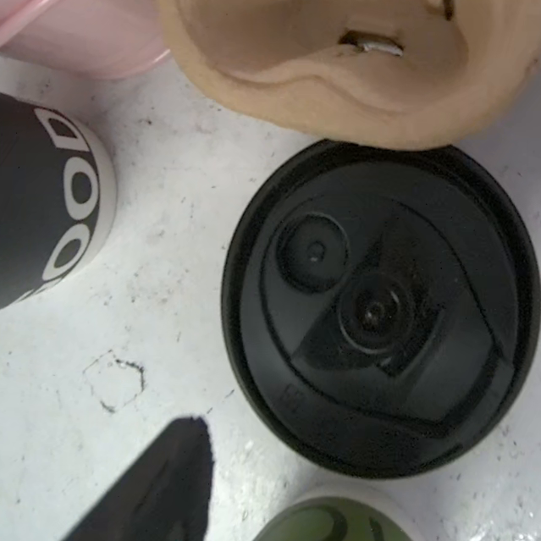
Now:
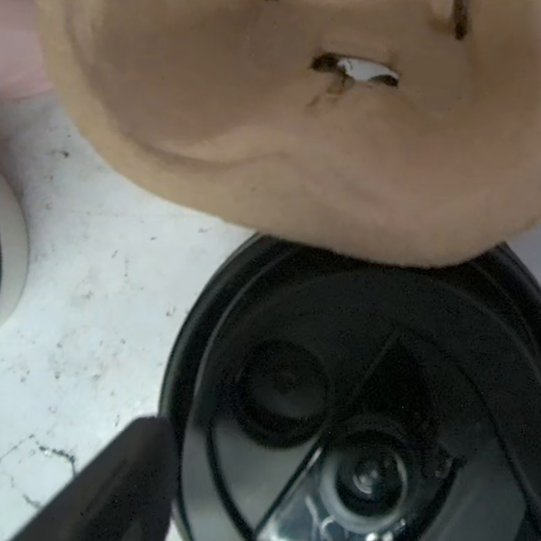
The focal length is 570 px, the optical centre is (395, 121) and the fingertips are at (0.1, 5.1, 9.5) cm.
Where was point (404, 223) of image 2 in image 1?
[398, 119]
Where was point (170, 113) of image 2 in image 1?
[239, 57]
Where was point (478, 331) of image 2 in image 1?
[453, 205]
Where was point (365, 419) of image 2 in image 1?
[372, 269]
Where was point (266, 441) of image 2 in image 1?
[301, 288]
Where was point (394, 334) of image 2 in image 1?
[394, 209]
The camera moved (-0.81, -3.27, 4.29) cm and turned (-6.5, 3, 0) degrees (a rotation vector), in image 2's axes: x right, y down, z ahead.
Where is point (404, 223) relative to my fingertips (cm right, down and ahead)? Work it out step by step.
Same point in image 1: (398, 119)
Lens distortion: small
Corrected for the turn = (398, 119) rotated by (6.5, -3, 0) degrees = (368, 54)
Shift in y = 54 - 223 = -169 px
Pixels from centre = 54 - 121 = -67 px
Depth = (focal length * move down - pixels from centre * move ahead) / shift = (570 * (-3.27) - (-67) * 4.29) / (-169) = (-1863.9 - (-287.43)) / (-169) = -1576.47 / (-169) = 9.3 cm
Right of the camera = (x - centre x) * depth / focal length = (404 - 395) * 9.3 / 570 = 0.1 cm
Down from the camera = (y - centre y) * depth / focal length = (223 - 121) * 9.3 / 570 = 1.7 cm
Offset = (right, down, depth) - fingertips = (0.1, 1.7, 9.3) - (0.1, 5.1, 9.5) = (0.0, -3.4, -0.2) cm
Between the fingers? no
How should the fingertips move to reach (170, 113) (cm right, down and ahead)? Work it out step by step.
Same point in image 1: (239, 57)
Lens distortion: small
Corrected for the turn = (239, 57) rotated by (6.5, -3, 0) degrees = (203, -11)
Shift in y = -11 - 113 = -124 px
Pixels from centre = -11 - 121 = -132 px
Depth = (focal length * move down - pixels from centre * move ahead) / shift = (570 * (-3.27) - (-132) * 4.29) / (-124) = (-1863.9 - (-566.28)) / (-124) = -1297.62 / (-124) = 10.5 cm
Right of the camera = (x - centre x) * depth / focal length = (170 - 395) * 10.5 / 570 = -4.1 cm
Down from the camera = (y - centre y) * depth / focal length = (113 - 121) * 10.5 / 570 = -0.1 cm
Offset = (right, down, depth) - fingertips = (-4.1, -0.1, 10.5) - (0.1, 5.1, 9.5) = (-4.2, -5.2, 1.0) cm
Between the fingers? no
